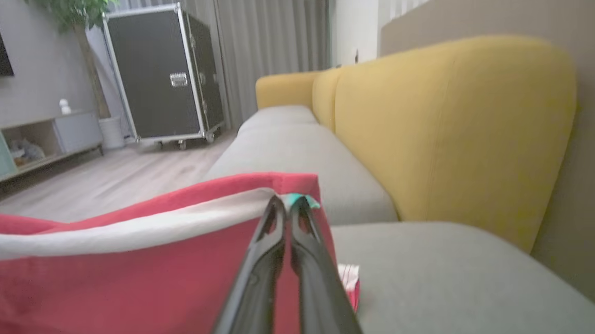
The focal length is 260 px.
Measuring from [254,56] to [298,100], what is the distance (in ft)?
3.66

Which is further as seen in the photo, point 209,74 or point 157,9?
point 209,74

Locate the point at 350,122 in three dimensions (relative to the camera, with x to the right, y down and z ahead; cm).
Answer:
(23.5, -19.6, 116.3)

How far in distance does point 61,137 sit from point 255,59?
7.354 ft

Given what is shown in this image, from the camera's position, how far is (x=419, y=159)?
1.886ft

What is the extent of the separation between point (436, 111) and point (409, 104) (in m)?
0.09

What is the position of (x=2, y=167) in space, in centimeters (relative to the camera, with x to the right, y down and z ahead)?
(-205.9, -0.4, 161.9)

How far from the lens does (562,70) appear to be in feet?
1.59

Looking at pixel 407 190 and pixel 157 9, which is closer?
pixel 407 190

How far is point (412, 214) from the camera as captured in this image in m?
0.61

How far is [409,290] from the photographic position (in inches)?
12.07

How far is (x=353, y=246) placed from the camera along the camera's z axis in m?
0.40

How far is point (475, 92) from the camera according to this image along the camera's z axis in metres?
0.49

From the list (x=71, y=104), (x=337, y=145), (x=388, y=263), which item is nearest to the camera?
(x=388, y=263)

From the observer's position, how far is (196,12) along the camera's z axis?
3150 mm

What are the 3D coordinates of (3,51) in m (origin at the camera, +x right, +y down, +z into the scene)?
(-2.368, -0.943, 1.885)

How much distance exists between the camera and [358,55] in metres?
2.11

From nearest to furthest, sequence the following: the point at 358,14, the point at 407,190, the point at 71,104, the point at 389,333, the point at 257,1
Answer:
the point at 389,333
the point at 407,190
the point at 358,14
the point at 71,104
the point at 257,1

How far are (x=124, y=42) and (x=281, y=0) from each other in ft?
6.13

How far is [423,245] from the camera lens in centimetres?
39.6

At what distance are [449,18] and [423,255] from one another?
0.96 meters

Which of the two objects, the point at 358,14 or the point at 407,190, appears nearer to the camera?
the point at 407,190

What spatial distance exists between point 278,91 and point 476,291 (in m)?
2.60
